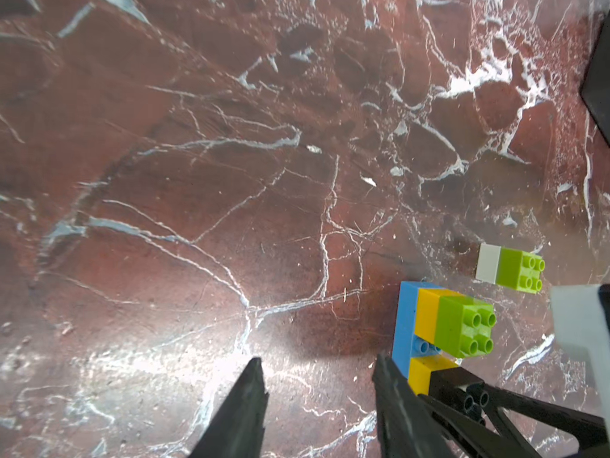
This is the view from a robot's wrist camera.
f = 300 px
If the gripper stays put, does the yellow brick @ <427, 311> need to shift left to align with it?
Yes
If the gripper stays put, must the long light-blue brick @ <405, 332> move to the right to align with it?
No
